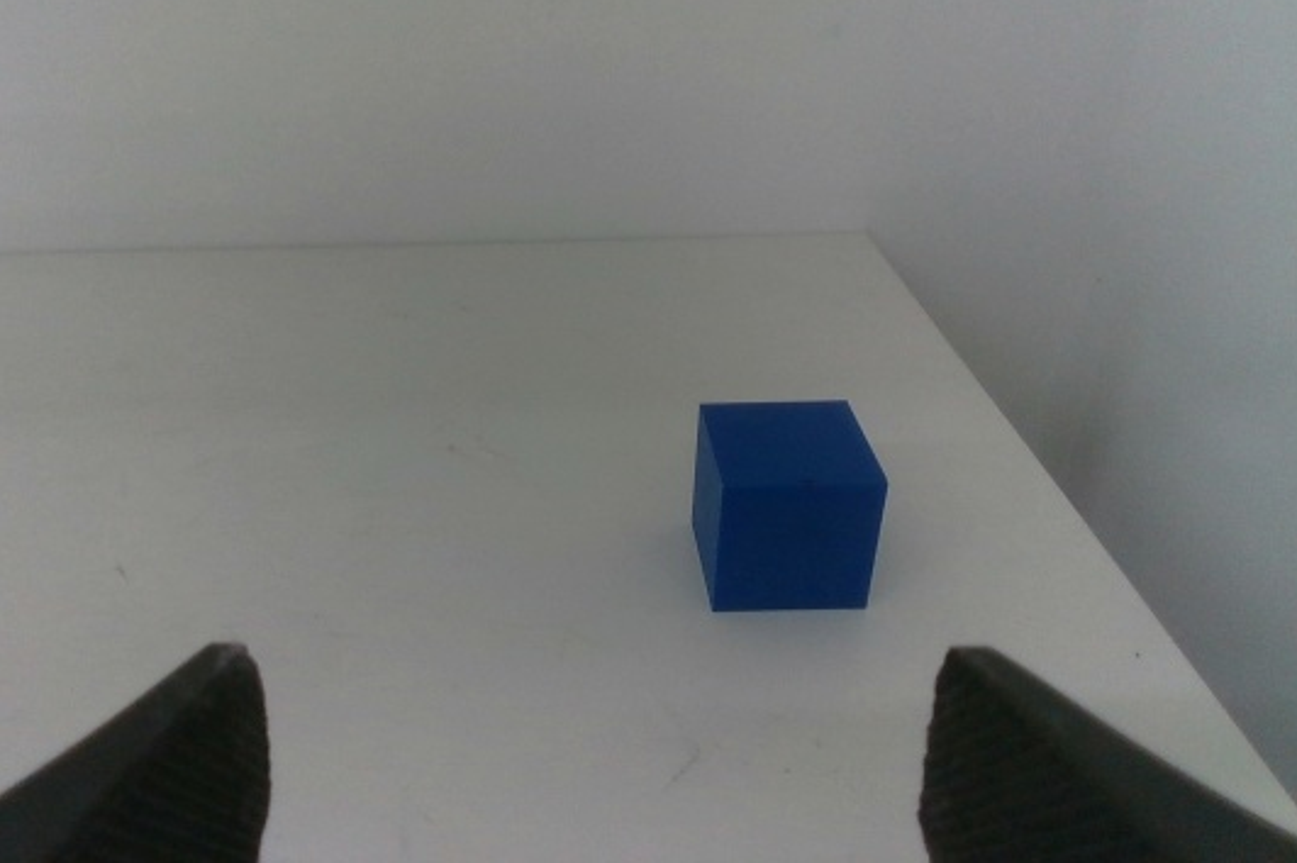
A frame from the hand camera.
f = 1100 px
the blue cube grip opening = 6.4 cm
